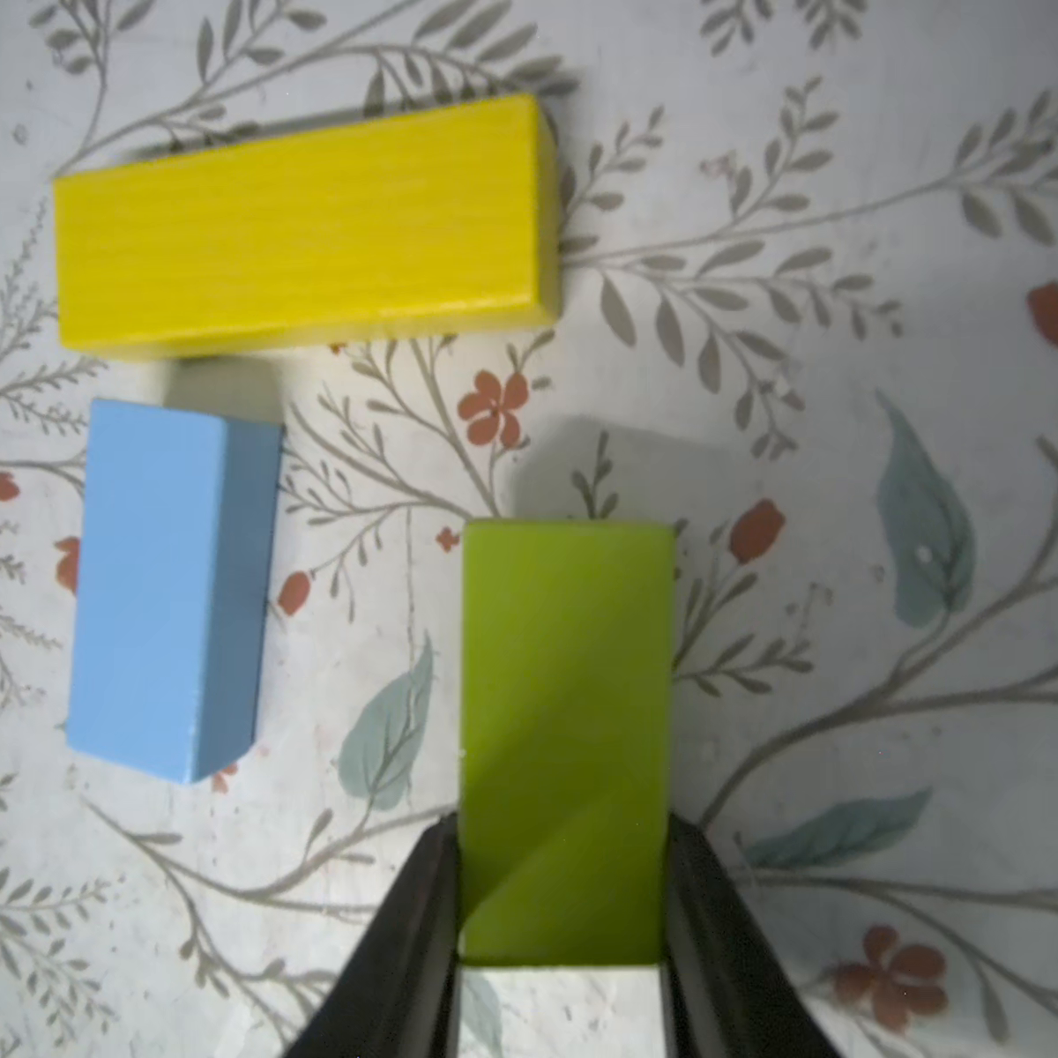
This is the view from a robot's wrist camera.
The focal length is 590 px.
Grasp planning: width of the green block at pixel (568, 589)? Around 30 mm.
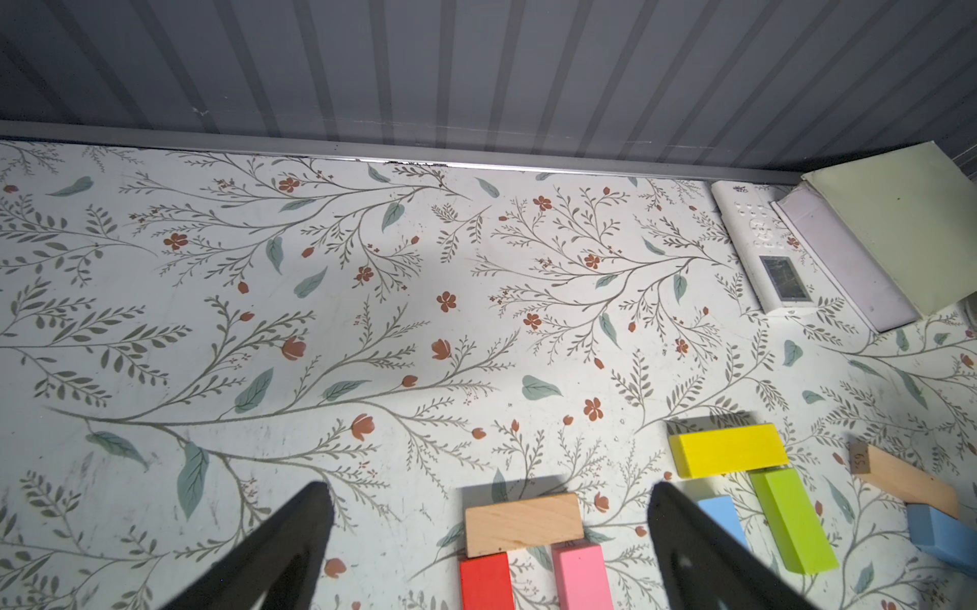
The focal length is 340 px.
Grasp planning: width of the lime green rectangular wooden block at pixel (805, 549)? Around 35 mm.
